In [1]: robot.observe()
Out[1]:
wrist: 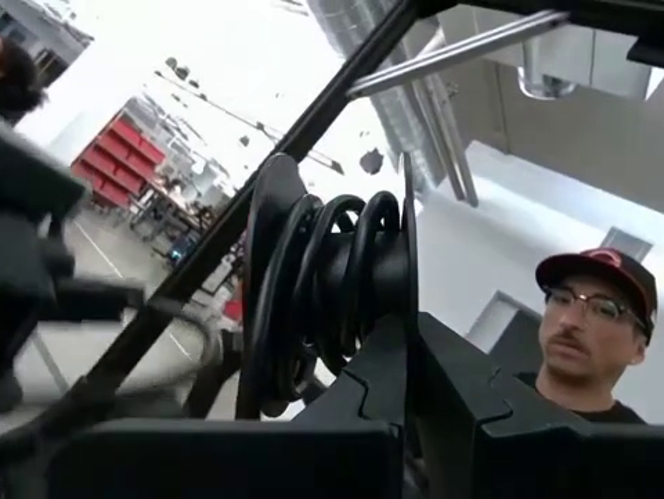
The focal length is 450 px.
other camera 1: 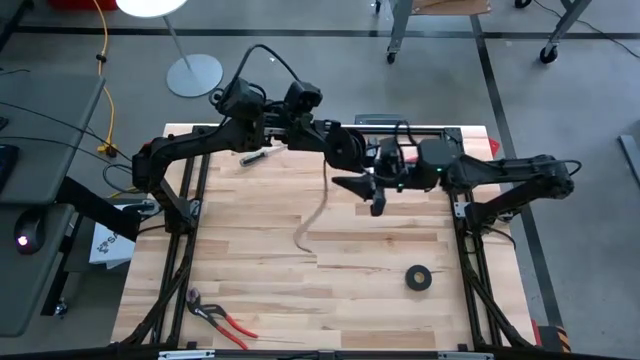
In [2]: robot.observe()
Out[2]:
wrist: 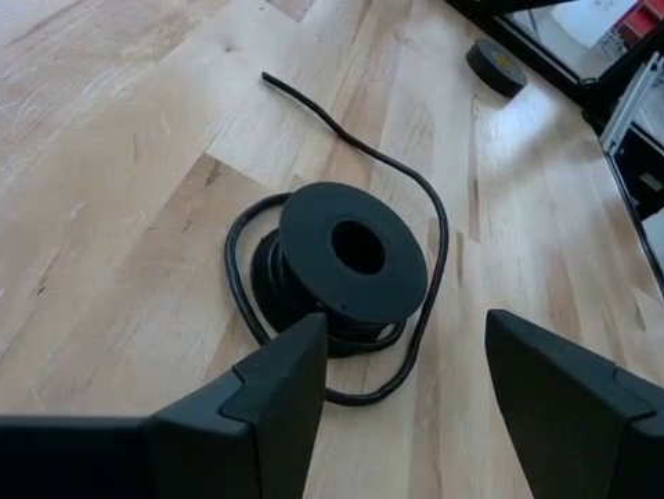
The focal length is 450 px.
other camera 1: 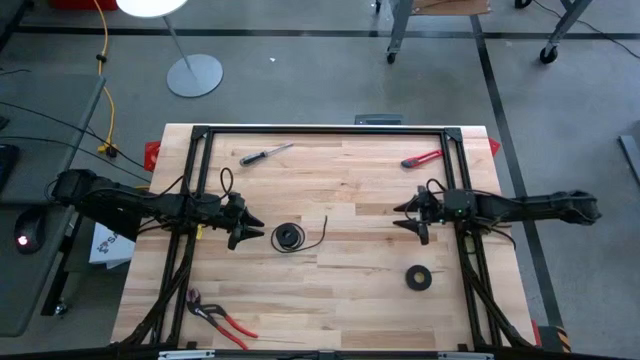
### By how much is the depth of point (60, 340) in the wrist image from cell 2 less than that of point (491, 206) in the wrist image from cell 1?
3.59 m

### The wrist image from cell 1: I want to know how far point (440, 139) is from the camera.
3.34 m

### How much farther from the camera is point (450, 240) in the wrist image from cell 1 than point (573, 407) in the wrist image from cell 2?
3.71 m

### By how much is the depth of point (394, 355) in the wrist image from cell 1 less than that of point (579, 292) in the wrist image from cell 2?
0.24 m

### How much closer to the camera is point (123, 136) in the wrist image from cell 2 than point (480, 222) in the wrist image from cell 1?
3.53 m

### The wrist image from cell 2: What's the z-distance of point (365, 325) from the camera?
0.16 m

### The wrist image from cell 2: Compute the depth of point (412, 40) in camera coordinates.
0.44 m

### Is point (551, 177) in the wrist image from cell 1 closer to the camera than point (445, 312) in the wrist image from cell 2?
No

